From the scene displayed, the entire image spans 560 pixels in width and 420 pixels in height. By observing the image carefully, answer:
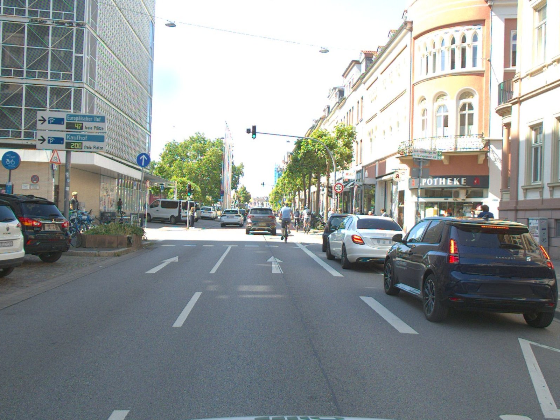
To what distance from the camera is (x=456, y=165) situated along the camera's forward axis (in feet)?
115

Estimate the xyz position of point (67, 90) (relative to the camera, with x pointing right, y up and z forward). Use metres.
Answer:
(-15.59, 8.31, 41.02)

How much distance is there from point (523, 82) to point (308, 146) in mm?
21253

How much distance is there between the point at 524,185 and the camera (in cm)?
2176

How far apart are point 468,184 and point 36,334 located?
3153cm

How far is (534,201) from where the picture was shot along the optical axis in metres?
21.1

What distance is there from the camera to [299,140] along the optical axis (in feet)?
145

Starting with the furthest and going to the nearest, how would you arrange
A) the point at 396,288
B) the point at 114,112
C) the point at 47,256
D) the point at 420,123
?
the point at 114,112, the point at 420,123, the point at 47,256, the point at 396,288

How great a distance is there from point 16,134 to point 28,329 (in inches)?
1470

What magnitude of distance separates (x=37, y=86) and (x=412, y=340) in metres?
39.8

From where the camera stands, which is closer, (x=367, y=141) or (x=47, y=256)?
(x=47, y=256)

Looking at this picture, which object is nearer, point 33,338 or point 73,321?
point 33,338

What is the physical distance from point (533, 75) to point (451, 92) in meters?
13.8

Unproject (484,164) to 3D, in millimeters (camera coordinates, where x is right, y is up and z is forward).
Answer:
(12352, 2628, 34341)

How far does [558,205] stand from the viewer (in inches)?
764

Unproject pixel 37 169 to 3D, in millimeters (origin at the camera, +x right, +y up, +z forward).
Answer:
(-16245, 2596, 37636)

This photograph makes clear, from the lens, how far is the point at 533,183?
838 inches

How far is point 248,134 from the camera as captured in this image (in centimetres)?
3755

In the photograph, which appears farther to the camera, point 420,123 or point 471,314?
point 420,123

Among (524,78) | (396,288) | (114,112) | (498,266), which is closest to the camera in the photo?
(498,266)

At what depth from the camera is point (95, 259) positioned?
638 inches

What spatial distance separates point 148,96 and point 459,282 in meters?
61.9

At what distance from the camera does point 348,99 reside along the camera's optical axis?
63.8 meters
